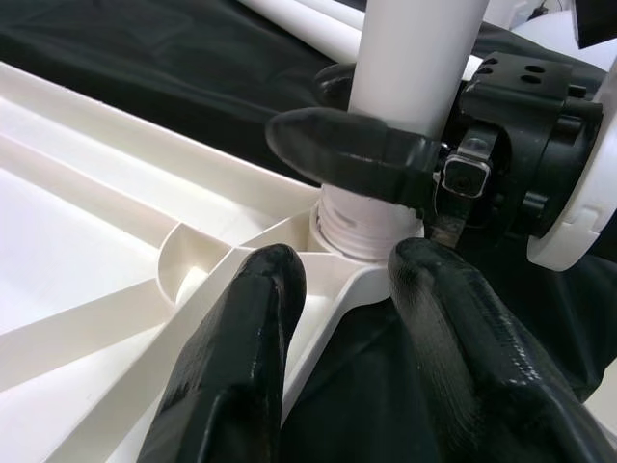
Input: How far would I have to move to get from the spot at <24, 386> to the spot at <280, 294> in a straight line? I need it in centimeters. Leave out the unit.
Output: 14.3
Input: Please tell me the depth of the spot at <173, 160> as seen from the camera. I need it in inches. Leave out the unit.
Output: 9.5
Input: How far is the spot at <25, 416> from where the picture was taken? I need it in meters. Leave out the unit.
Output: 0.148
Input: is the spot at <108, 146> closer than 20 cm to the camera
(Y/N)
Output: N
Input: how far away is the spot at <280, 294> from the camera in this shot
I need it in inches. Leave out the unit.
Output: 3.0
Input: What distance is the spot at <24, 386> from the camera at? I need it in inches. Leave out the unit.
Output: 6.1
